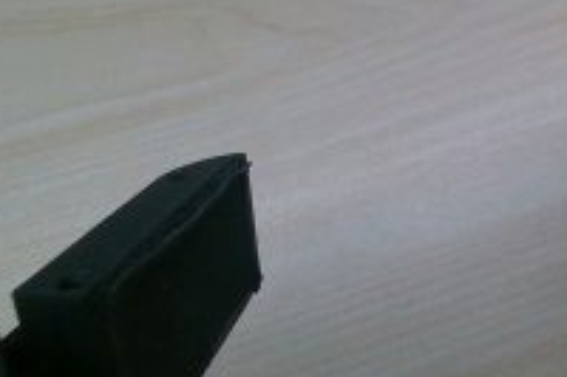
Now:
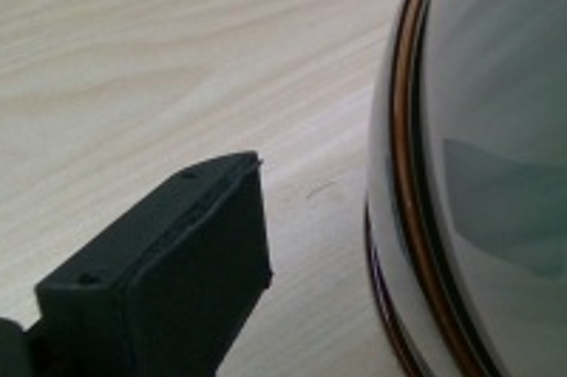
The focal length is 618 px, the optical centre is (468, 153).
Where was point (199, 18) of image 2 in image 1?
out of view
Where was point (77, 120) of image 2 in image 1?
out of view
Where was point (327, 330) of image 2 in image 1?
out of view
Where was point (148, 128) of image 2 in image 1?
out of view
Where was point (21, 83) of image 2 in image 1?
out of view
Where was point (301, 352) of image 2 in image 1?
out of view
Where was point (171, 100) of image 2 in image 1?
out of view
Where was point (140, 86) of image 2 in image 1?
out of view
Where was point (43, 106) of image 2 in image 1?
out of view
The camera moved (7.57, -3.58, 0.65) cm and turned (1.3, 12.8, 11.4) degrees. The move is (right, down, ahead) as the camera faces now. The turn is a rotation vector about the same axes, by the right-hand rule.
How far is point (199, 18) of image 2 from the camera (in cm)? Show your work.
In image 1: out of view, so can't triangulate
Depth by eye ≈ 21.1 cm
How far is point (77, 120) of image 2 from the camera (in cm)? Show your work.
In image 1: out of view, so can't triangulate
Depth by eye ≈ 18.2 cm
